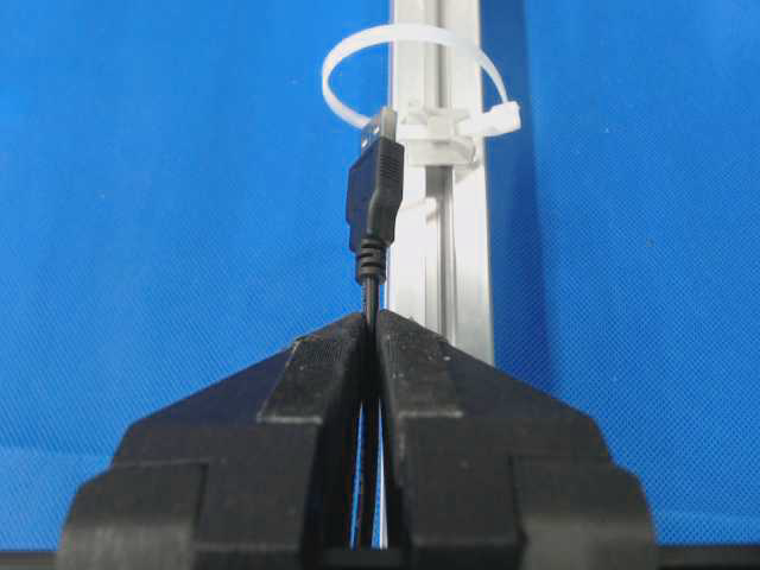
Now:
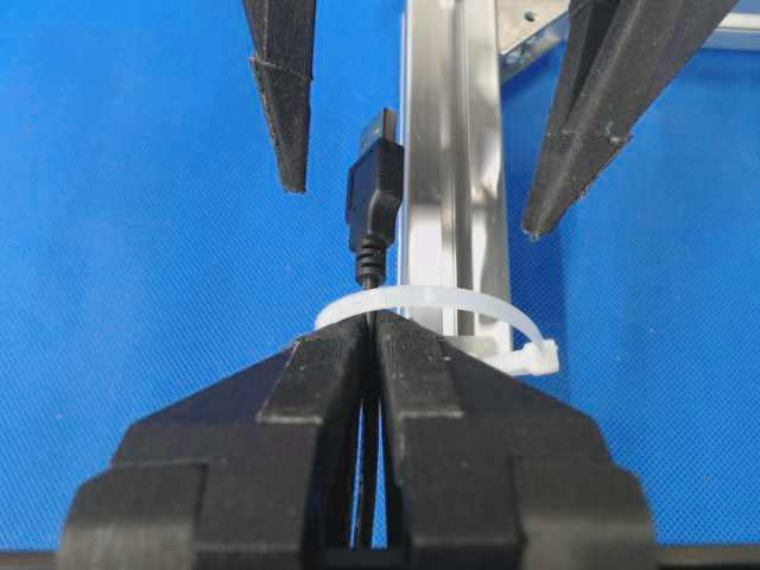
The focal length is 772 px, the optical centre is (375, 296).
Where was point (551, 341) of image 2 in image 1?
[515, 102]
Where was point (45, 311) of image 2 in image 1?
[89, 118]
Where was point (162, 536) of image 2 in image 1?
on the gripper
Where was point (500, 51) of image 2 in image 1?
out of view
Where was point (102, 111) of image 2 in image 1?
out of view
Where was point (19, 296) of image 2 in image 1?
[67, 106]
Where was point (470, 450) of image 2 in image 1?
on the gripper
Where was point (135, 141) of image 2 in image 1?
out of view
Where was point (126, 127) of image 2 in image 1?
out of view
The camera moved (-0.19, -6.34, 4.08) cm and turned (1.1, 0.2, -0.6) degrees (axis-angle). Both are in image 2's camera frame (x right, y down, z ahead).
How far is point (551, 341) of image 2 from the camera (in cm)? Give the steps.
Match in image 1: (515, 102)
Lens distortion: small
With the camera's turn undone = (515, 102) rotated by (-1.1, -0.2, 0.6) degrees = (514, 119)
Disparity in y = 119 - 341 = -222 px
Pixels from centre = 119 - 296 = -177 px
Depth = (focal length · move down - pixels from centre · move ahead) / disparity = (772 · (-6.34) - (-177) · 4.08) / (-222) = (-4894.48 - (-722.16)) / (-222) = -4172.32 / (-222) = 18.8 cm
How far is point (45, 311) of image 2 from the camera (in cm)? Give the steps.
Match in image 1: (89, 118)
Lens distortion: small
With the camera's turn undone = (89, 118) rotated by (-1.1, -0.2, 0.6) degrees = (89, 130)
Disparity in y = 130 - 311 = -181 px
Pixels from centre = 130 - 296 = -166 px
Depth = (focal length · move down - pixels from centre · move ahead) / disparity = (772 · (-6.34) - (-166) · 4.08) / (-181) = (-4894.48 - (-677.28)) / (-181) = -4217.2 / (-181) = 23.3 cm
